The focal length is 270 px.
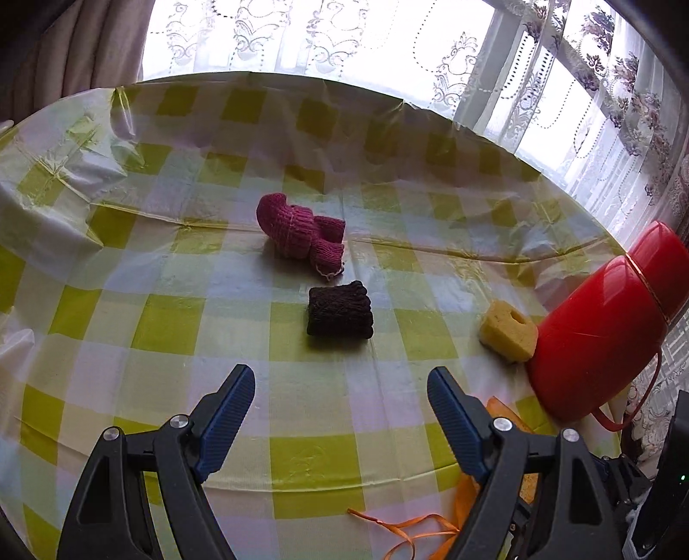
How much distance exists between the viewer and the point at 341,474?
0.466 feet

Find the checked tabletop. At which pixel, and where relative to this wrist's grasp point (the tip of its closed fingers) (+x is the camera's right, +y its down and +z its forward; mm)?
(172, 319), offset (-134, -17, 53)

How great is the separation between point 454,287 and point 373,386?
17.3cm

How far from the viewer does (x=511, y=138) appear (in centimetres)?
41.8

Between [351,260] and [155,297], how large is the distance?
0.200m

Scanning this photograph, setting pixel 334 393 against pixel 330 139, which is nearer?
pixel 334 393

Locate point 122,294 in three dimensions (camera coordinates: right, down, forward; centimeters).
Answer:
(-19.7, -0.3, 18.1)

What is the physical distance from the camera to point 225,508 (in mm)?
110

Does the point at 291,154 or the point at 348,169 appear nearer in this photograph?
the point at 291,154

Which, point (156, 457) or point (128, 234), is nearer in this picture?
point (156, 457)

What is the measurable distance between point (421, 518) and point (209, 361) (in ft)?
0.610

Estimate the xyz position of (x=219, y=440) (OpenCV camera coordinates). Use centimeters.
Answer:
(-4.0, 4.8, 7.3)

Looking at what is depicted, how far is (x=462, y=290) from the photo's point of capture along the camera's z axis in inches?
11.70

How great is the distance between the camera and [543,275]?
341 mm

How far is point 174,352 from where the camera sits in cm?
16.7

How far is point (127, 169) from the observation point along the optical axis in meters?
0.225

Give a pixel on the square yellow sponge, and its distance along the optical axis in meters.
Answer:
(508, 330), 0.226 meters

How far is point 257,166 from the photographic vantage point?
0.315 m

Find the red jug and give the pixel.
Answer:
[612,319]

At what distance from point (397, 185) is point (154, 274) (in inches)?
13.97
